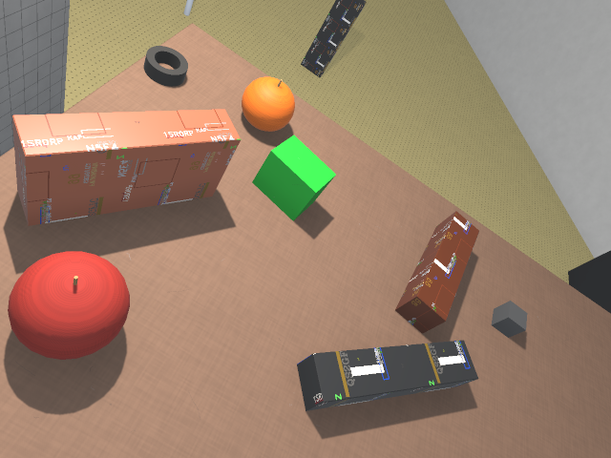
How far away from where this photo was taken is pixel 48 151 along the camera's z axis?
32.5 cm

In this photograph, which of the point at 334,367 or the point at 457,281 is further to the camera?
the point at 457,281

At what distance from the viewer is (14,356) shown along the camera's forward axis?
333 mm

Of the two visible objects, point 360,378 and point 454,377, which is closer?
point 360,378

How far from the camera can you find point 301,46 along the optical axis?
2481mm

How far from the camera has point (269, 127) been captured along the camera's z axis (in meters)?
0.56

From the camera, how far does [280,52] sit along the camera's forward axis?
7.731 ft

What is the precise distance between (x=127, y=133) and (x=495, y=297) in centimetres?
52.7

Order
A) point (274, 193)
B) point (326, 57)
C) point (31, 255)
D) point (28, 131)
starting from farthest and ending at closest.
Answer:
point (326, 57) > point (274, 193) > point (31, 255) > point (28, 131)

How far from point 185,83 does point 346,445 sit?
1.530ft

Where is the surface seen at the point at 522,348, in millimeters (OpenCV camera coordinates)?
(297, 164, 597)

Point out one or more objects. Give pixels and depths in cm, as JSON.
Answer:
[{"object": "cube", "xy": [509, 319], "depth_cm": 57.2}, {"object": "box", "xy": [438, 274], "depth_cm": 53.2}, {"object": "block", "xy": [293, 176], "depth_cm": 49.1}]

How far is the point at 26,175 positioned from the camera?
0.33 metres

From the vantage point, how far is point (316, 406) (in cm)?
40.1

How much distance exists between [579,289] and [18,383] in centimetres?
264.5

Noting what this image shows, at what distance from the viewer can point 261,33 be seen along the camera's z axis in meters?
2.36

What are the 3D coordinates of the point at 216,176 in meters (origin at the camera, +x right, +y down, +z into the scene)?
(-0.094, -0.055, 0.461)

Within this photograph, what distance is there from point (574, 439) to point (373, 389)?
1.073ft
